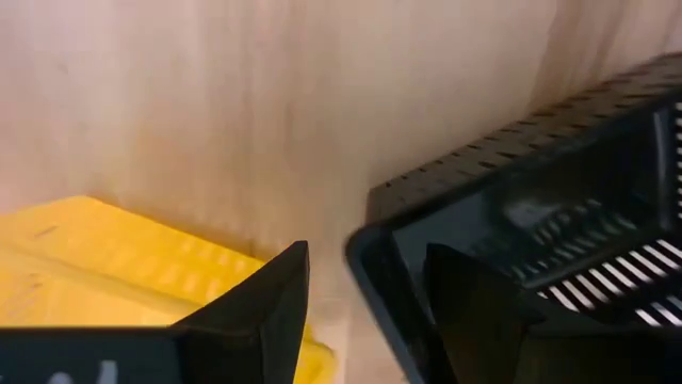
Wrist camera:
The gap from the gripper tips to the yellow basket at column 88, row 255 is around 8.6cm.
